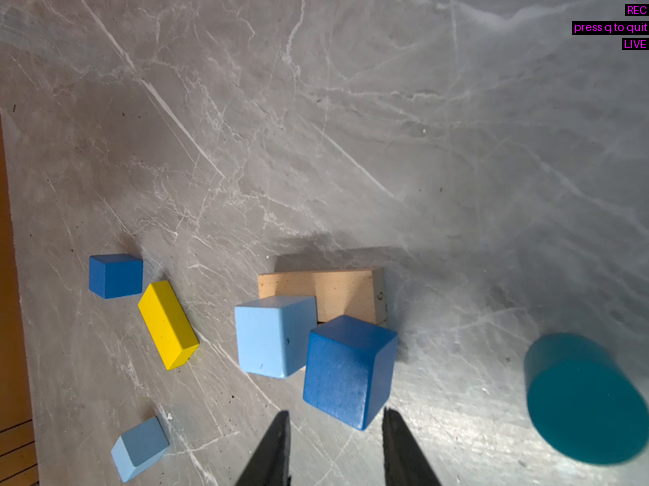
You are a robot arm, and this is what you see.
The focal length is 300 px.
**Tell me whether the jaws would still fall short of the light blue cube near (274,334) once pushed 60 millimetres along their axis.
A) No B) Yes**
A) No

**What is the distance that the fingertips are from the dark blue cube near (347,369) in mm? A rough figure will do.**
24 millimetres

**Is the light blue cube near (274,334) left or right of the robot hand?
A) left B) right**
A) left

